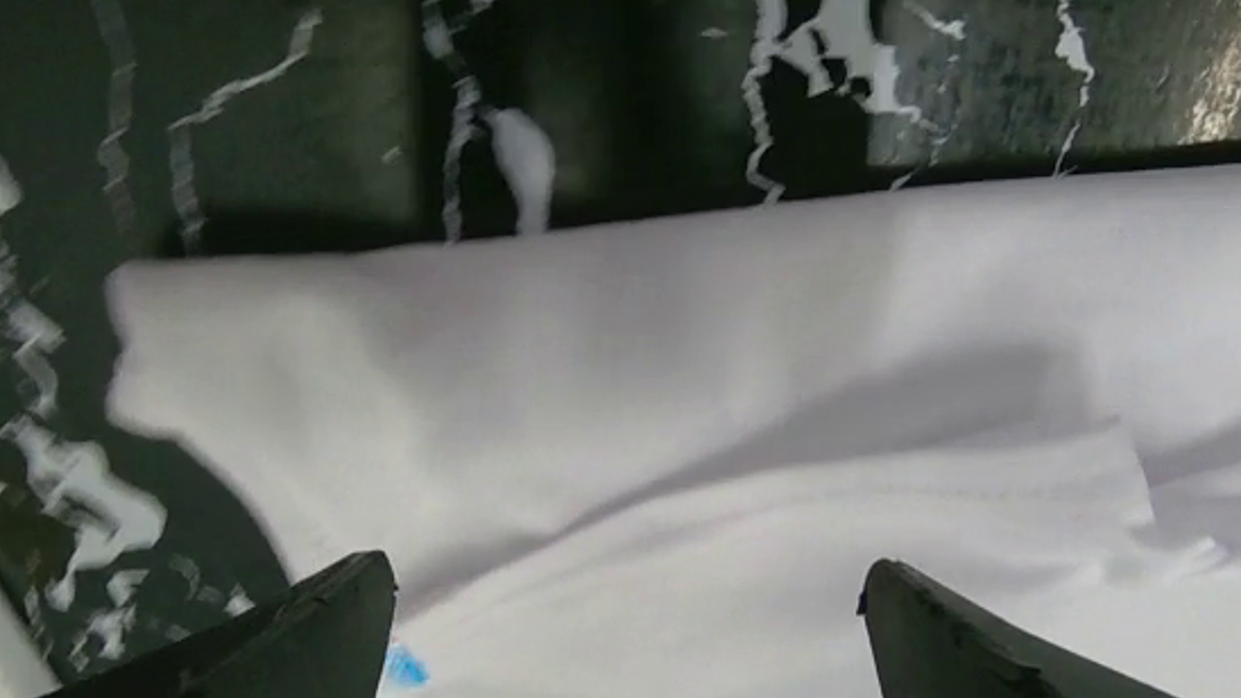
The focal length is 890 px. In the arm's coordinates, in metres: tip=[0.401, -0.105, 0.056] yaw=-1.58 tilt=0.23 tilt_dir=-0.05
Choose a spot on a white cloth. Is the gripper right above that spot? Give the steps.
White cloth: pixel (630, 449)
Spot straight below the gripper: (631, 414)
Offset right in the picture ≈ 0.000 m
Offset up in the picture ≈ -0.009 m
Picture right, in the arm's axes = (cos(yaw), sin(yaw)) = (cos(-1.58), sin(-1.58)) = (-0.009, -1.000)
Picture up, in the arm's axes = (-sin(yaw), cos(yaw)) = (1.000, -0.009)
Move = offset right * picture right + offset up * picture up = 0.000 * (-0.009, -1.000) + (-0.009) * (1.000, -0.009) = (-0.009, 0.000) m
Goal = tip + move = (0.401, -0.105) + (-0.009, 0.000) = (0.392, -0.105) m
Distance to move = sqrt((-0.009)^2 + 0.000^2) = 0.009 m
Lined up (within 0.02 m)? 0.009 < 0.02, so yes
